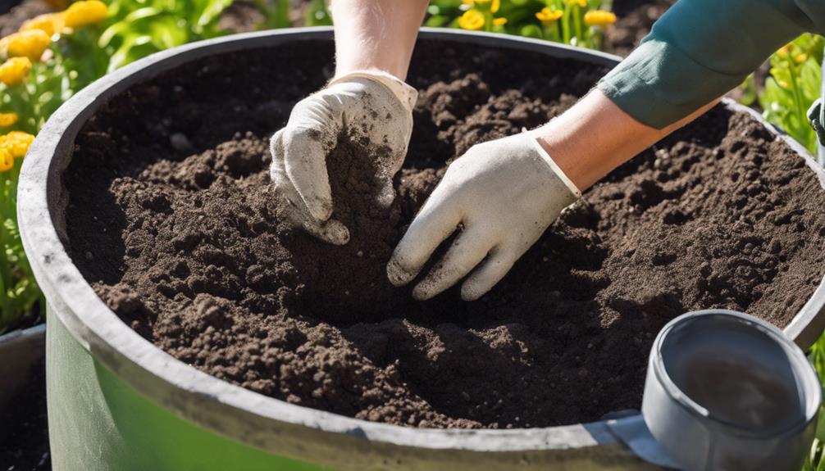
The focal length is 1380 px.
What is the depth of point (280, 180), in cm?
133.5
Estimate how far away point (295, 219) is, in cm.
134.0
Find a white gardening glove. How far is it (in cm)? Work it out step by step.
Location: (486, 215)
Endpoints: (395, 284), (549, 157)
Span in the image = √((549 − 395)² + (284 − 157)²) = 200 px
Real span ≈ 19.0 cm
Distance = focal length × real span / span in the image = 1380 × 19.0 / 200 = 131.1 cm
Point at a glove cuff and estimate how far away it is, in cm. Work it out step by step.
Location: (387, 83)
Endpoints: (334, 77), (417, 97)
Span in the image = √((417 − 334)² + (97 − 77)²) = 85 px
Real span ≈ 8.8 cm
Distance = focal length × real span / span in the image = 1380 × 8.8 / 85 = 142.9 cm
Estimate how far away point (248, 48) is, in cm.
162.9
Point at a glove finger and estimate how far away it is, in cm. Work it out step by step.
Location: (303, 212)
Endpoints: (270, 169), (339, 245)
Span in the image = √((339 − 270)² + (245 − 169)²) = 103 px
Real span ≈ 9.9 cm
Distance = focal length × real span / span in the image = 1380 × 9.9 / 103 = 132.6 cm
